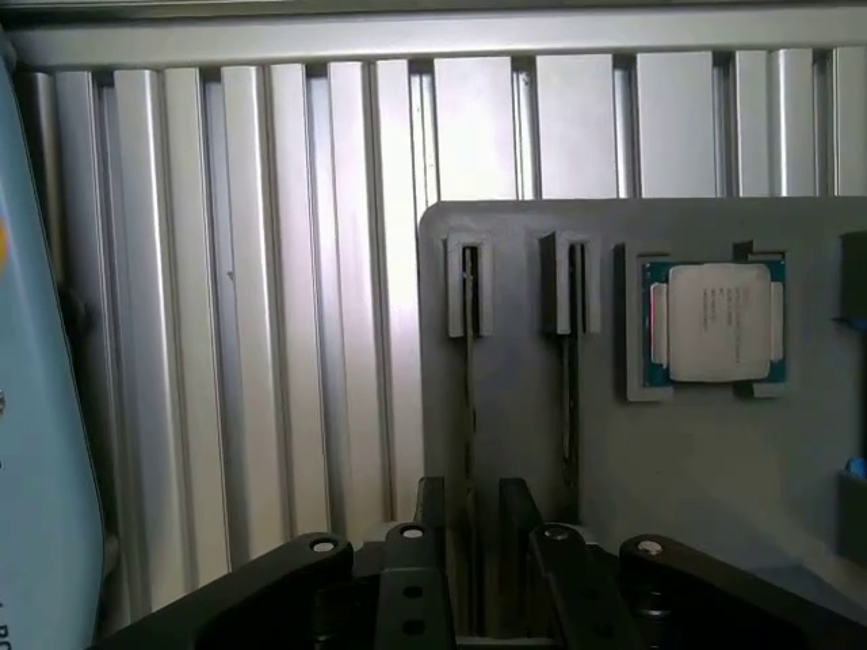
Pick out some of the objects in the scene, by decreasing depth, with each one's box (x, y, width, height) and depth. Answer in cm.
1. gray plastic tray: [419, 198, 448, 406]; 20.5 cm
2. computer processor chip: [642, 260, 142, 126]; 18.8 cm

